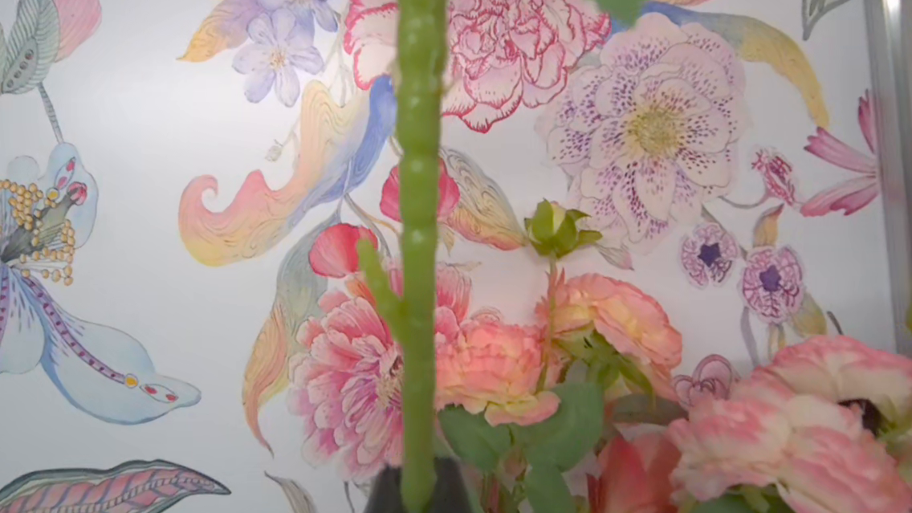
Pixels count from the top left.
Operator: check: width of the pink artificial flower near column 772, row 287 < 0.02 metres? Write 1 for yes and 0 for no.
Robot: 0
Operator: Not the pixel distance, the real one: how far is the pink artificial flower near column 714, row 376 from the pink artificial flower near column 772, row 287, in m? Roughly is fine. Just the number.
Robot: 0.06
